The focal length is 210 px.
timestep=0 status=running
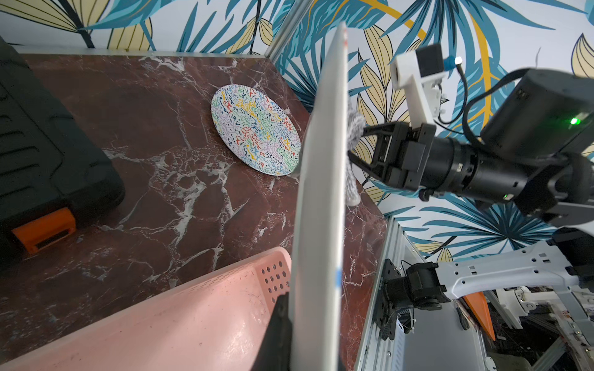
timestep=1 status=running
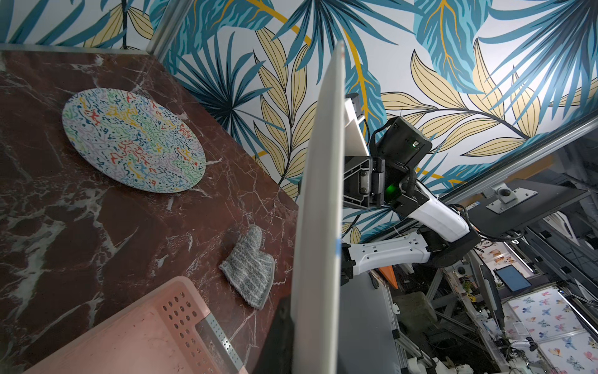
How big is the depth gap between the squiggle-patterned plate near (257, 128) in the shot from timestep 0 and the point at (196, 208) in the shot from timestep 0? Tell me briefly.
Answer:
178 mm behind.
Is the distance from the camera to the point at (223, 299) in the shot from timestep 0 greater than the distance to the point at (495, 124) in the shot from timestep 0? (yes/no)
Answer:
Yes
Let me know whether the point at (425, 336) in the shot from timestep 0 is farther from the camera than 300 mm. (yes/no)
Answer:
Yes
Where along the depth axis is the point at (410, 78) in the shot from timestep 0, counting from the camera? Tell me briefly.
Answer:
I'd estimate 230 mm.
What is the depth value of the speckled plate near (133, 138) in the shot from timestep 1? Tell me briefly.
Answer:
It's roughly 429 mm from the lens.
